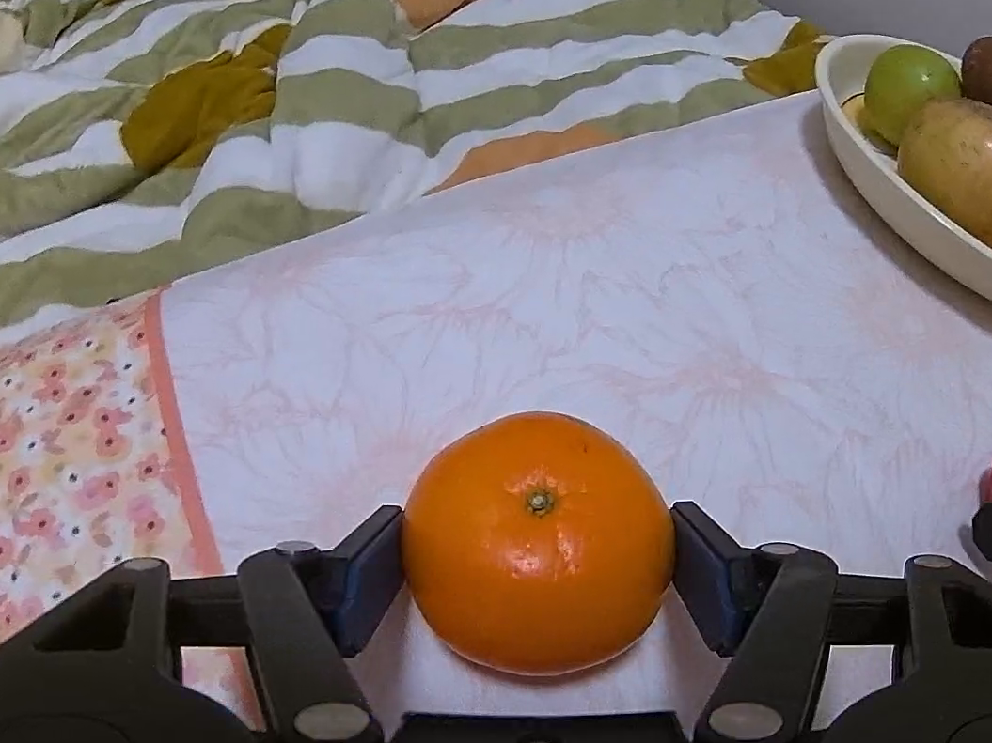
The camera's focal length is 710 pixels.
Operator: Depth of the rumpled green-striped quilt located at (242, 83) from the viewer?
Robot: 20.9 inches
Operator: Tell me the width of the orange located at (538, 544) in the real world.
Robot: 2.1 inches
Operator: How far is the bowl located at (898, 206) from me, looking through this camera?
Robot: 9.4 inches
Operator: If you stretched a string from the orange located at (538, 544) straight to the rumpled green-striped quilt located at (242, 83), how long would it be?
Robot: 21.7 inches
